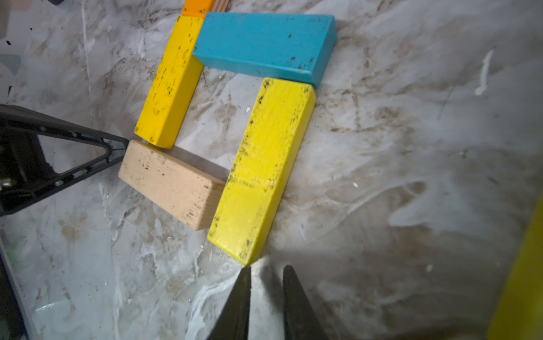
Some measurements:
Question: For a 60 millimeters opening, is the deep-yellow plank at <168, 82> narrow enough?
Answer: Yes.

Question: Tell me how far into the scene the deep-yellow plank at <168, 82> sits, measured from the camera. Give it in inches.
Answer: 5.4 inches.

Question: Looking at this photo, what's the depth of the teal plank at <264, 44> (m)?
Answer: 0.106 meters.

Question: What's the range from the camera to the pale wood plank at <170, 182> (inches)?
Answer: 4.8 inches.

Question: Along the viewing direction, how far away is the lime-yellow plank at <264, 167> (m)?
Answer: 0.096 meters.

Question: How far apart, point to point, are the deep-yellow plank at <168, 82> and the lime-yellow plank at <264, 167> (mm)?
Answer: 98 millimeters.

